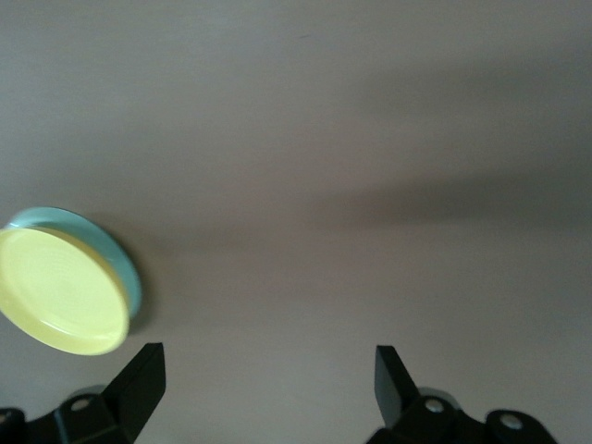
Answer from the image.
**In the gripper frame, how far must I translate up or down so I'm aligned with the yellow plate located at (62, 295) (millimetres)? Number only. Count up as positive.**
-61

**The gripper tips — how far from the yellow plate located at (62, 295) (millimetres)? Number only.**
394

